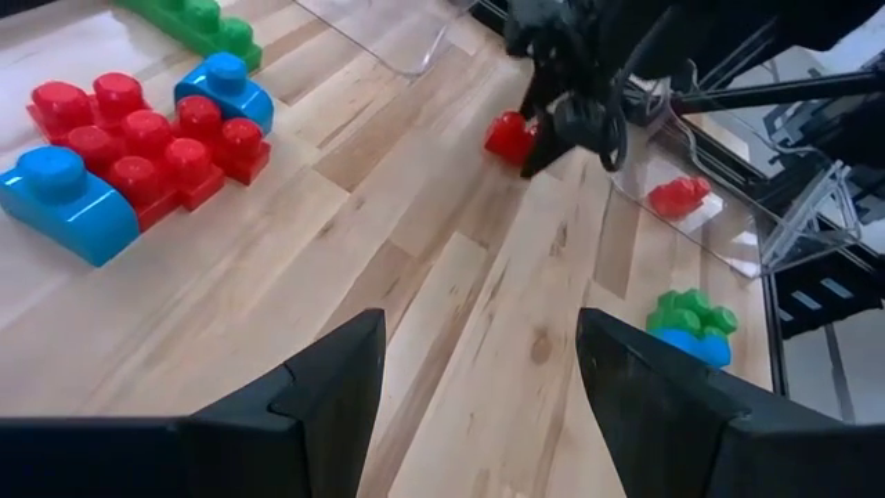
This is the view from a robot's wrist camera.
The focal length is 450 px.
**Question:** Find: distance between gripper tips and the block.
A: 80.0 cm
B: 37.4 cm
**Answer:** B

